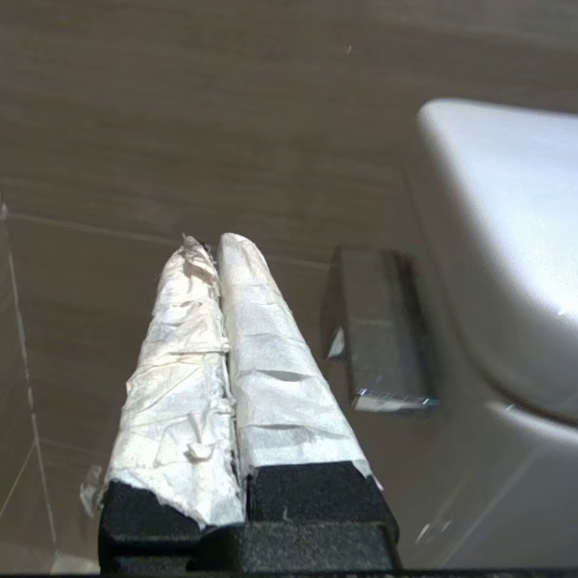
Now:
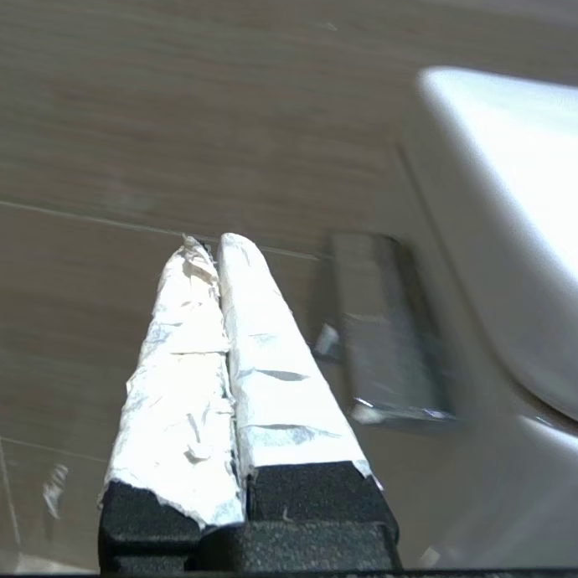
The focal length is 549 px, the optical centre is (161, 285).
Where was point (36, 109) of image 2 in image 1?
[74, 135]
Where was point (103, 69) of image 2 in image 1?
[135, 99]
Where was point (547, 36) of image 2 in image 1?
[547, 61]
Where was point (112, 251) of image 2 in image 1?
[144, 264]
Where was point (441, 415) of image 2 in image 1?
[429, 402]
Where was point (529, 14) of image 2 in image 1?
[529, 42]
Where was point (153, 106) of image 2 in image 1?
[181, 131]
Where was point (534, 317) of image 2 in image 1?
[500, 321]
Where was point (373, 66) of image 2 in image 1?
[384, 92]
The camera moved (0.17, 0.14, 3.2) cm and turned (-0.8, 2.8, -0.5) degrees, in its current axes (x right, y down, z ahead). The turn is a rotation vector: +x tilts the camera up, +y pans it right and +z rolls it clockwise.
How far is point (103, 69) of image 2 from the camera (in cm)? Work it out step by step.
Match in image 1: (135, 99)
Lens distortion: small
With the camera's turn undone = (135, 99) rotated by (0.8, -2.8, 0.5) degrees = (110, 89)
Disparity in y = 89 - 69 = 20 px
Pixels from centre = 89 - 285 = -196 px
Depth = (focal length · move down - pixels from centre · move ahead) / disparity = (549 · 0.14 - (-196) · 3.2) / 20 = (76.86 - (-627.2)) / 20 = 704.06 / 20 = 35.2 cm
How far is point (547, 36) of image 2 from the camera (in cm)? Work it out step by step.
Match in image 1: (547, 61)
Lens distortion: small
With the camera's turn undone = (547, 61) rotated by (0.8, -2.8, 0.5) degrees = (512, 63)
Disparity in x = 512 - 547 = -35 px
Pixels from centre = 512 - 161 = 351 px
Depth = (focal length · move right - pixels from centre · move ahead) / disparity = (549 · 0.17 - 351 · 3.2) / (-35) = (93.33 - 1123.2) / (-35) = -1029.87 / (-35) = 29.4 cm
